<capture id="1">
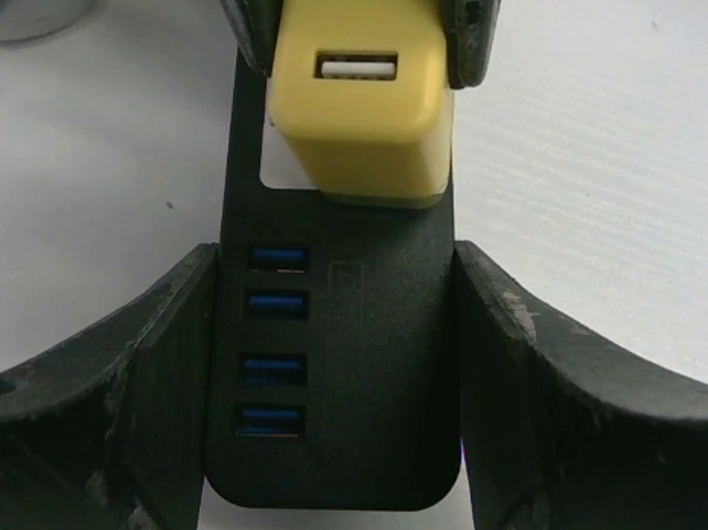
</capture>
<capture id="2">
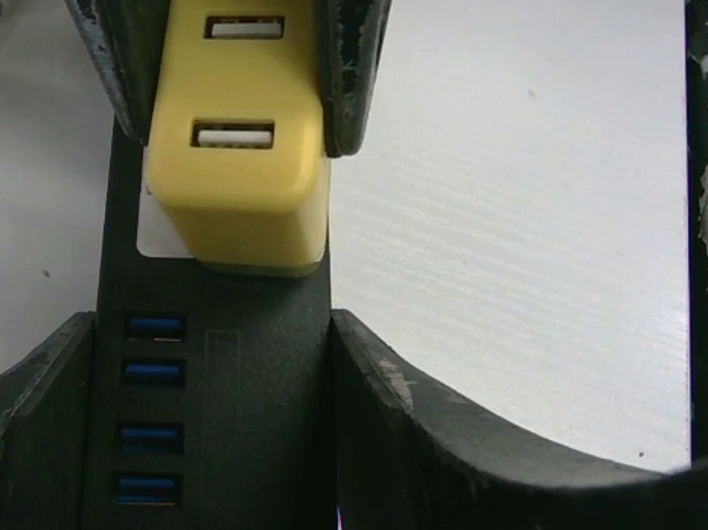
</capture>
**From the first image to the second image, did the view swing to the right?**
yes

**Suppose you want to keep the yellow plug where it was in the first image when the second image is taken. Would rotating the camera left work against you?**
no

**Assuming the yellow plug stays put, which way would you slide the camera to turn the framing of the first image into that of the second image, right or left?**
right

